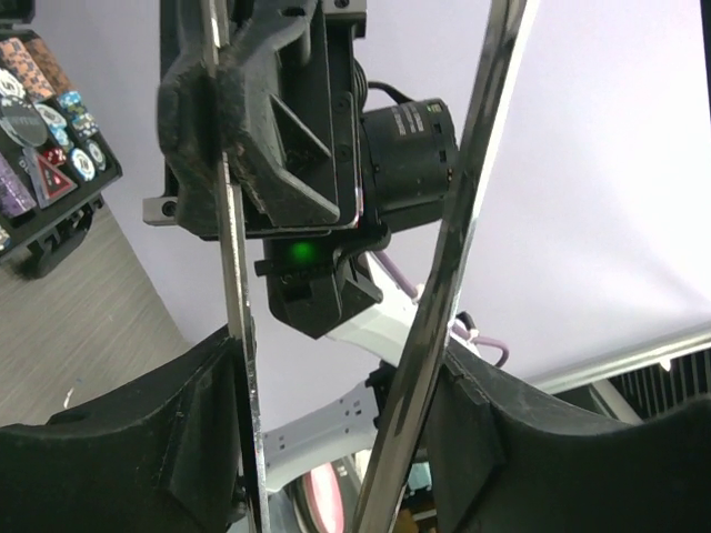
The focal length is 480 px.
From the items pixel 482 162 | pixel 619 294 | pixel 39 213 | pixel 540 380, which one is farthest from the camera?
pixel 540 380

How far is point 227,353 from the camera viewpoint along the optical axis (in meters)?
0.112

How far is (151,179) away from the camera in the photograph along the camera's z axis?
0.735m

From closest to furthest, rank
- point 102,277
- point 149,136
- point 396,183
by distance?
point 396,183 < point 102,277 < point 149,136

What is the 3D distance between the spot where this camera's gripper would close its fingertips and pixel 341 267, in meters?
0.140

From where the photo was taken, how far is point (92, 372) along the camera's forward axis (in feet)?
1.889

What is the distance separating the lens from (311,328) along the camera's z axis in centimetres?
30.4

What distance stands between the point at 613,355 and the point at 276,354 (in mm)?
629

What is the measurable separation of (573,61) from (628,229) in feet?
0.955

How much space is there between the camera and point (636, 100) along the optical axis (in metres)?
0.718

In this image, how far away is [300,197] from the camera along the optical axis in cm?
13.0

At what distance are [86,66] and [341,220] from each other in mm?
686

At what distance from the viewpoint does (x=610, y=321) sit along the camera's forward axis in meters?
0.876

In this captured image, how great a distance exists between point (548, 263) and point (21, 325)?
761 millimetres

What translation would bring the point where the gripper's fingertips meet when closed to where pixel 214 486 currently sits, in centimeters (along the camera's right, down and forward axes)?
(-2.2, 2.7, -5.1)

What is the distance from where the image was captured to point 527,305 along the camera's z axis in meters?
0.859

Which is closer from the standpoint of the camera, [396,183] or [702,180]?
[396,183]

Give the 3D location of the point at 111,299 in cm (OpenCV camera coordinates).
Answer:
(-34.2, 4.6, 66.0)

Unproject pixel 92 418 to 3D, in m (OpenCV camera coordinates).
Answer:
(-0.040, 0.023, 0.070)

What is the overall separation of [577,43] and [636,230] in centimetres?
32.0

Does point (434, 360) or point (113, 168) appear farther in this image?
point (113, 168)

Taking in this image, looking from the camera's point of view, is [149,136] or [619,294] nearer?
[149,136]

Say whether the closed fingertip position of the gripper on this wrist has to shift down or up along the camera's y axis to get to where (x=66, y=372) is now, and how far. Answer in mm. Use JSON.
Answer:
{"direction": "down", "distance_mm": 103}

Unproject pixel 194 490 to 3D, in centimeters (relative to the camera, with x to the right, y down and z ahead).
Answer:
(-2.9, 4.0, 8.4)

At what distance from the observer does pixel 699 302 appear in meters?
0.864

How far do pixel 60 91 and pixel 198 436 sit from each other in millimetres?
660

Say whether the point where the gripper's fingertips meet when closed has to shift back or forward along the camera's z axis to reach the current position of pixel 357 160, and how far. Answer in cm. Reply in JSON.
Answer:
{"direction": "forward", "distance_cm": 2.4}
